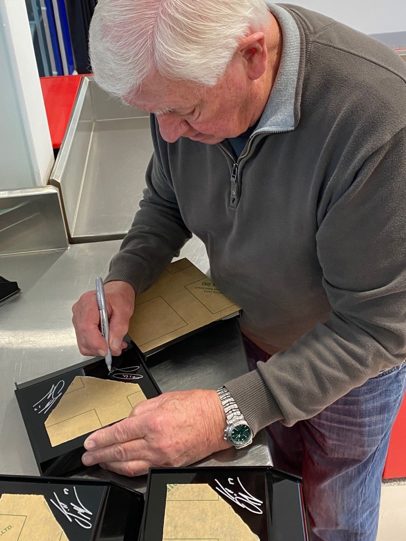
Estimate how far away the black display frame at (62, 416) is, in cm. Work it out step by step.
Edges: (28, 436), (160, 389)
Physical span ≈ 21.5 cm
Apparent span = √((160 - 28)² + (436 - 389)²) = 140 px
Focal length ≈ 550 px
Depth = focal length · physical span / apparent span = 550 · 21.5 / 140 = 84.5 cm
